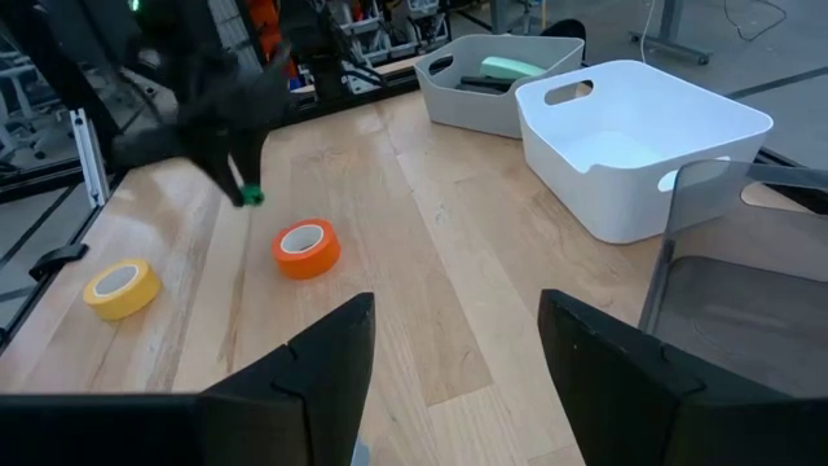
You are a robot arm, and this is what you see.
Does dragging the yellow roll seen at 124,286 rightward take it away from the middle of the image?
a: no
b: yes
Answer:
a
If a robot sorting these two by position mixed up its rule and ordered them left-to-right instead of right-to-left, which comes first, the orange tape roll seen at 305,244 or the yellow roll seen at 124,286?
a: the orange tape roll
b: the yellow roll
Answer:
b
